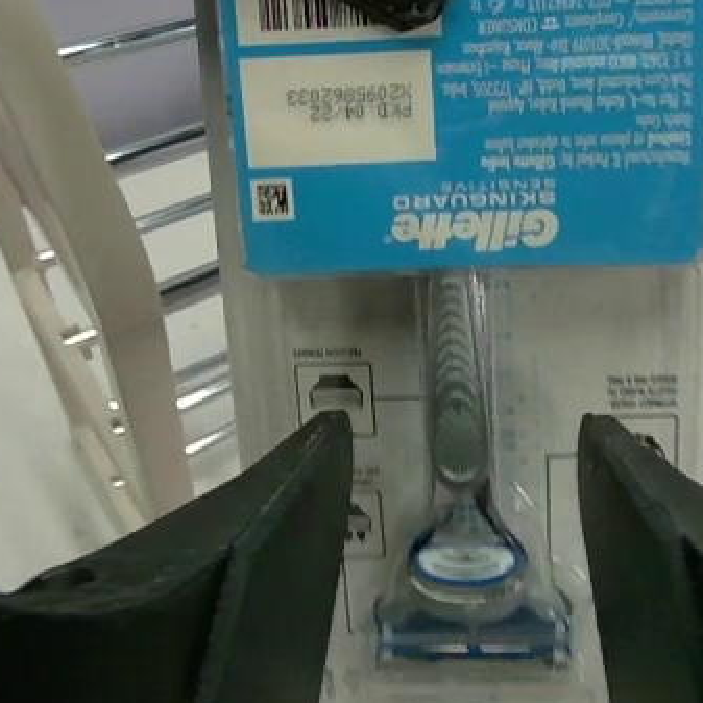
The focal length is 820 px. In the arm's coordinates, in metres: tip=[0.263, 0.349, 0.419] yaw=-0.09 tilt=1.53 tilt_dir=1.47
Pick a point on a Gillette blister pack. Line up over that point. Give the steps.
Gillette blister pack: at (485, 209)
Going straight down, the gripper lands at: (449, 415)
Error right in the image ≈ 0.000 m
Error up in the image ≈ 0.013 m
Image right, in the arm's axes = (cos(yaw), sin(yaw)) = (cos(-0.09), sin(-0.09)) = (0.996, -0.090)
Image up, in the arm's axes = (-sin(yaw), cos(yaw)) = (0.090, 0.996)
Move = error right · image right + error up · image up = 0.000 · (0.996, -0.090) + 0.013 · (0.090, 0.996) = (0.001, 0.013) m
Target = tip + move = (0.263, 0.349) + (0.001, 0.013) = (0.264, 0.362) m
Distance to move = √(0.001² + 0.013²) = 0.013 m
Lined up before the move (within 0.02 m)? 0.013 < 0.02, so yes
